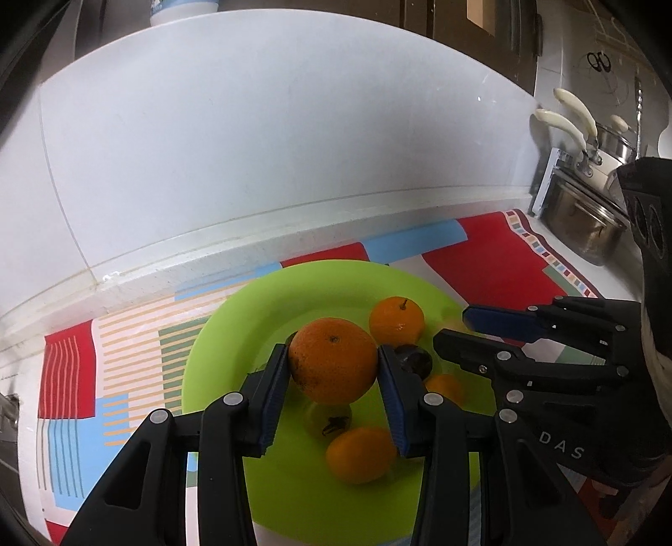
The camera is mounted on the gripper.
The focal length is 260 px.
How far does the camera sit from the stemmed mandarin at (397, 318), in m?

about 0.17 m

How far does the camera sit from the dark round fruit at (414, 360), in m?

about 0.15 m

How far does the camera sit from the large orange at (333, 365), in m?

about 0.10 m

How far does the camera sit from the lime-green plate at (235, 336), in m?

about 0.18 m

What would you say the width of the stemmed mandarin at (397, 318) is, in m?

about 0.04 m

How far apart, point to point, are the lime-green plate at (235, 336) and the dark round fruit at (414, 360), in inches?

about 5 in

